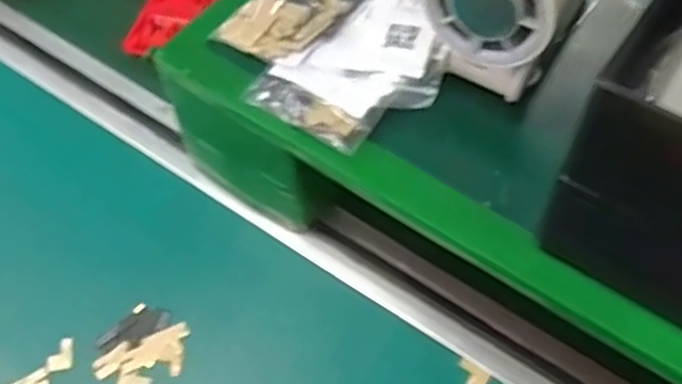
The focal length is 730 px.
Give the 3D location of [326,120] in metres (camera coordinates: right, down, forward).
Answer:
(-0.007, -0.035, 0.353)

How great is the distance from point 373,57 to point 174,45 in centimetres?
11.0

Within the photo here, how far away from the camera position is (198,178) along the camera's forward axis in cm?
48.1

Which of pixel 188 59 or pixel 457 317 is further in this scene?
pixel 457 317

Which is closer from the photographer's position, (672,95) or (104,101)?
(672,95)

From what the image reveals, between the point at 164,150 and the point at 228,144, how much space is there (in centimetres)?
9.2

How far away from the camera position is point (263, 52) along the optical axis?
38.0 cm

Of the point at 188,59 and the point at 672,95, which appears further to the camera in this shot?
the point at 188,59

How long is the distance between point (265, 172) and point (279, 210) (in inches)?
1.37

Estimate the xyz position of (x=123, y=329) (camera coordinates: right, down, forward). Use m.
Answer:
(-0.124, 0.078, 0.418)

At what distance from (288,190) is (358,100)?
3.15 inches

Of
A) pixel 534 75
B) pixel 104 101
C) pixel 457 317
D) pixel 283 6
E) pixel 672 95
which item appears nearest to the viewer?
pixel 672 95

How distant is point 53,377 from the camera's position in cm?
40.8

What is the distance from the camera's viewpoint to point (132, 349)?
413mm

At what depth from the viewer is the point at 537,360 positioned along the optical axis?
0.416 m

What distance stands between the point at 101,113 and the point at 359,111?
24.5cm

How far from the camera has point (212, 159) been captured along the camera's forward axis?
0.449 m

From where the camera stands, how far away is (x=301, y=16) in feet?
1.261

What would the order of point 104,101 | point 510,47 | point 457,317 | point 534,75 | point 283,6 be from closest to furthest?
1. point 510,47
2. point 534,75
3. point 283,6
4. point 457,317
5. point 104,101

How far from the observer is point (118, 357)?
16.16 inches

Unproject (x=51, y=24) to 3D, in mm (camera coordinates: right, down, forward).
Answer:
(-224, -130, 571)

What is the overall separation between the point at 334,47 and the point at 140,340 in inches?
7.78

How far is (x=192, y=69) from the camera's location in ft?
1.261
